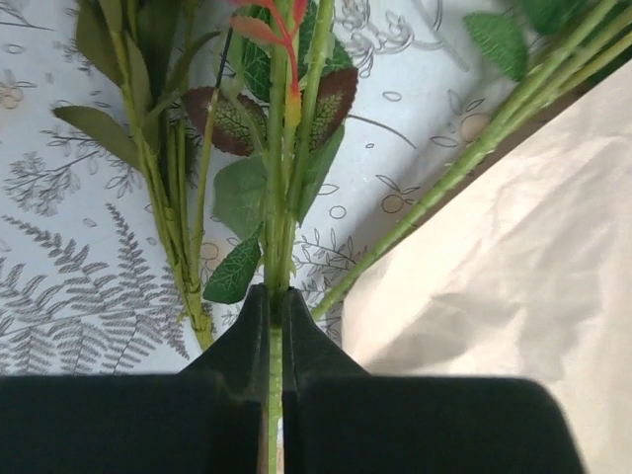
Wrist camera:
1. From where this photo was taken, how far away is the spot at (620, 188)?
approximately 6.3 in
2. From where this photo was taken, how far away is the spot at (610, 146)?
approximately 6.1 in
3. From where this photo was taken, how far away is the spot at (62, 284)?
approximately 6.9 in
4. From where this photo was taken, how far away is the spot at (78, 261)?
approximately 6.8 in
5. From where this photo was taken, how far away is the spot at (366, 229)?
approximately 7.1 in
